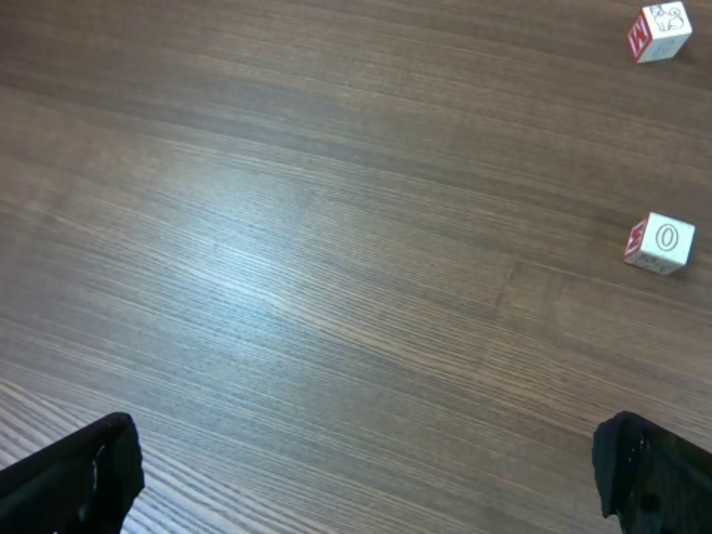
Estimate the camera's range to pixel [20, 448]. [cm] approx. 35.7 cm
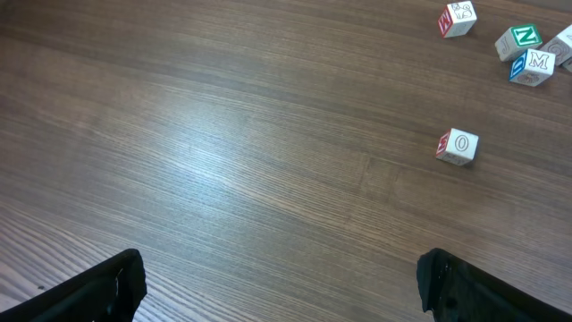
Estimate the camera's range to pixel [547, 239]. [cm] approx. 32.6 cm
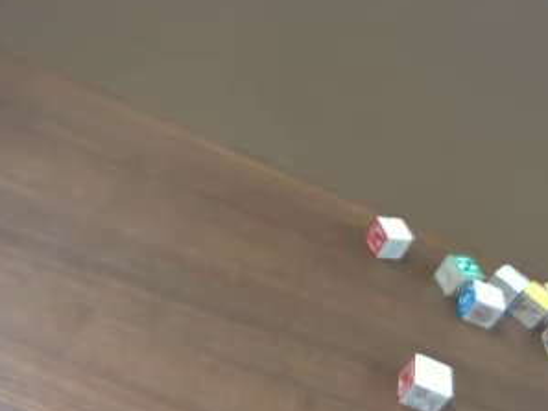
Estimate the camera's range to pixel [493, 380]. [cm] approx. 52.2 cm
